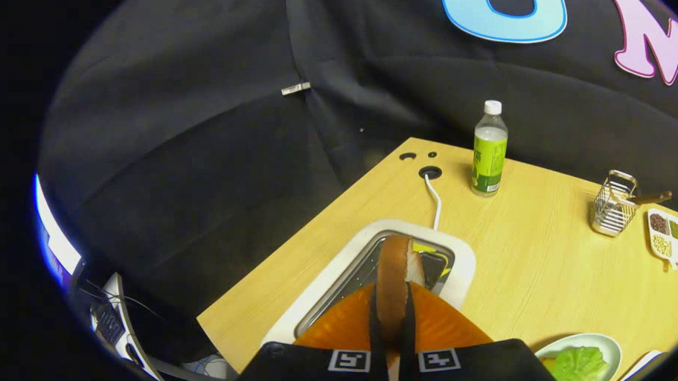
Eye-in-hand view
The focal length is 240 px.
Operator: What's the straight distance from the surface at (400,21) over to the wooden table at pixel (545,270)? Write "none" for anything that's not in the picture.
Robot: Approximately 72.4cm.
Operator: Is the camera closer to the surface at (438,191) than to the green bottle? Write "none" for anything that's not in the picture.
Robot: no
